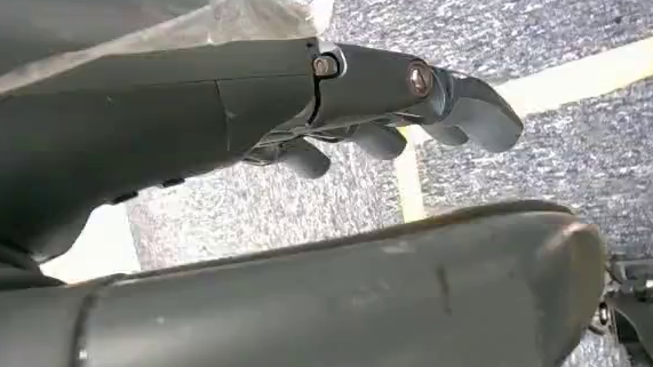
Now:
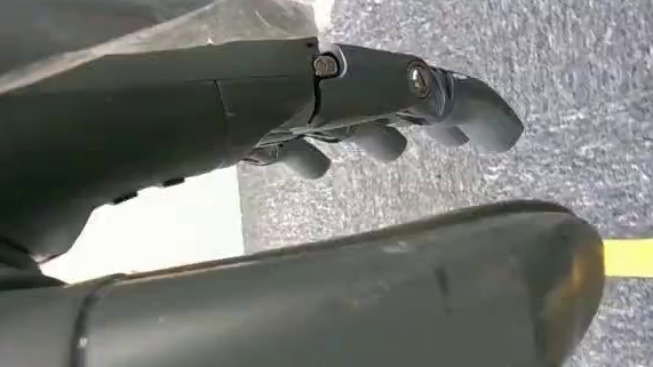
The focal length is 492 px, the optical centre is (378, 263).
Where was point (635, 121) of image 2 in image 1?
out of view
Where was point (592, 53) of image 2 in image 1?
out of view
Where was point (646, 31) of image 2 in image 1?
out of view
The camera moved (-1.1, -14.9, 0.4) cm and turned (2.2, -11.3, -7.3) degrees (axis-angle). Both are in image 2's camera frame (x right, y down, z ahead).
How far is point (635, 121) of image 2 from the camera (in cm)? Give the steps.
Same point in image 1: out of view, so can't triangulate
Depth: about 57.7 cm
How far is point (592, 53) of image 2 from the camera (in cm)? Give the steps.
Same point in image 1: out of view, so can't triangulate
Depth: about 60.9 cm
